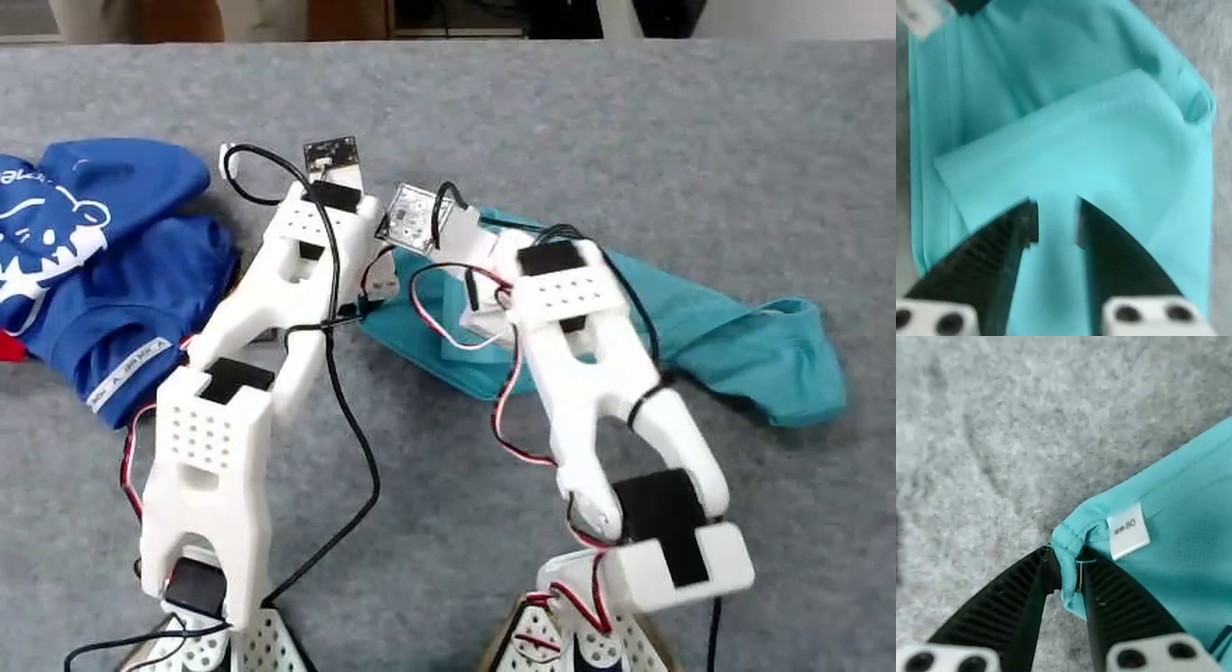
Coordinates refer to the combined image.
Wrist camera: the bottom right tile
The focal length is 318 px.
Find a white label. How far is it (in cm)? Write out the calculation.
Pixel: (1128, 529)
Edges: (1121, 511), (1131, 551)
Size in the image = sqrt((1131 - 1121)**2 + (551 - 511)**2) = 41 px
Physical size ~ 1.4 cm
Distance = focal length * physical size / size in the image = 318 * 1.4 / 41 = 10.9 cm
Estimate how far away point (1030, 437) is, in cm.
10.0
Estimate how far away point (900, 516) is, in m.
0.108
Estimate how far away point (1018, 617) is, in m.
0.090
